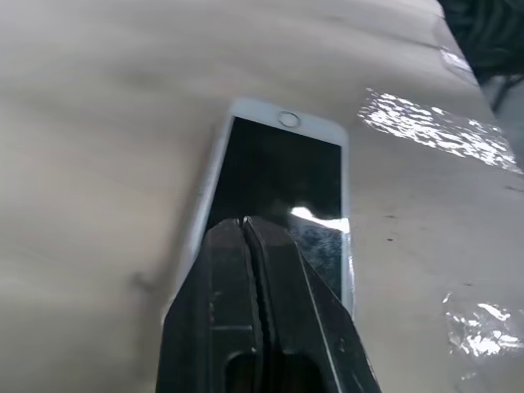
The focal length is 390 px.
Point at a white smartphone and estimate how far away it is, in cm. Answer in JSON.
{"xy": [301, 147], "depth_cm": 17.6}
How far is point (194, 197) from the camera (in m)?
0.156
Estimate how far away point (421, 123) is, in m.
0.227
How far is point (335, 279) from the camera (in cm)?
13.7
